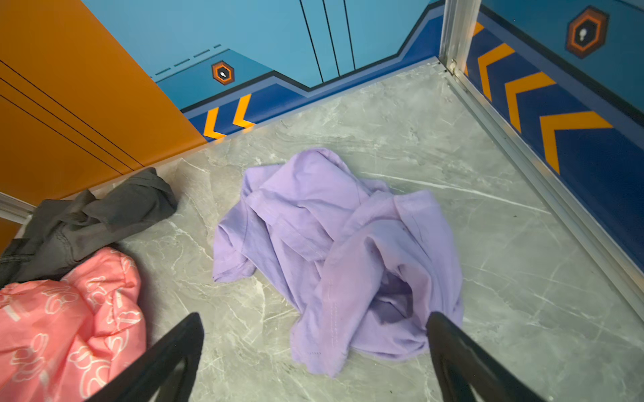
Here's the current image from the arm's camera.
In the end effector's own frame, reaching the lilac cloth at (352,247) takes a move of 0.041 m right, 0.062 m down and 0.121 m forward.
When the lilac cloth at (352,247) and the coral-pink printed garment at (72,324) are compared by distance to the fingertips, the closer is the lilac cloth.
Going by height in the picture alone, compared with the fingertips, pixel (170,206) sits higher.
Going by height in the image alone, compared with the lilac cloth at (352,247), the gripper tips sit lower.
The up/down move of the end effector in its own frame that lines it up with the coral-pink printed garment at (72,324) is 0.202 m down.
